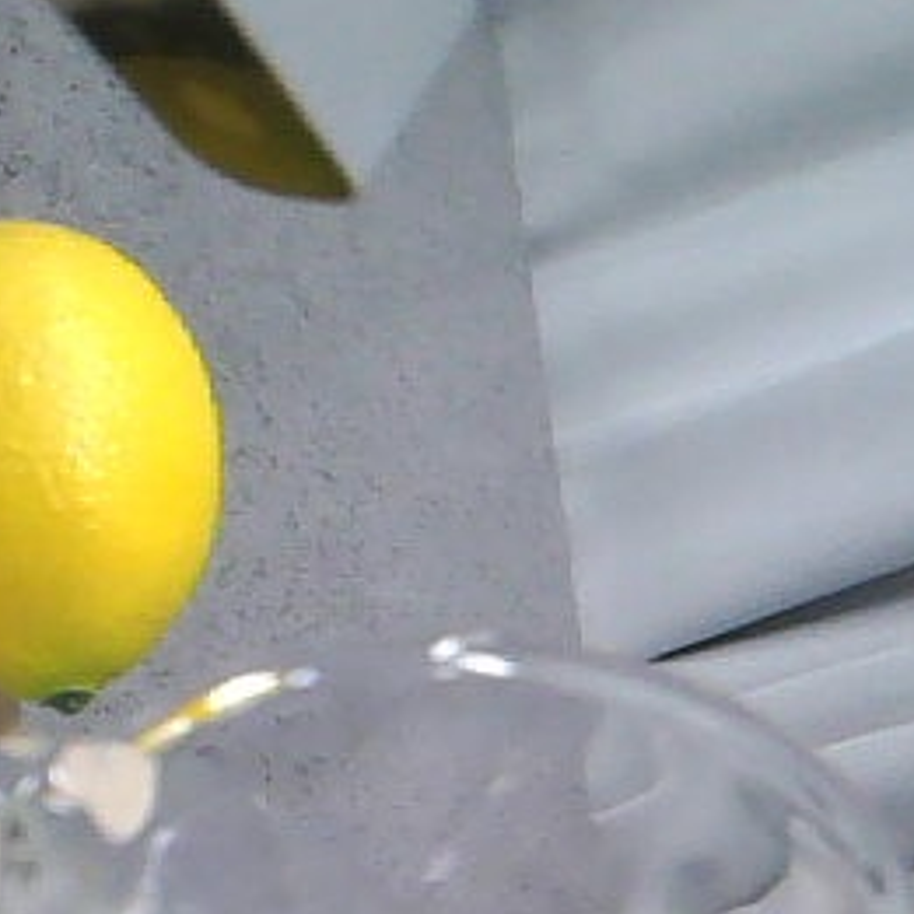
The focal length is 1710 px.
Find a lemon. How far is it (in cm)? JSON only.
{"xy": [40, 362], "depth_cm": 28.4}
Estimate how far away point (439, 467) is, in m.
0.599
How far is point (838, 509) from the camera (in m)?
0.640
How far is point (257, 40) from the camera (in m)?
0.124
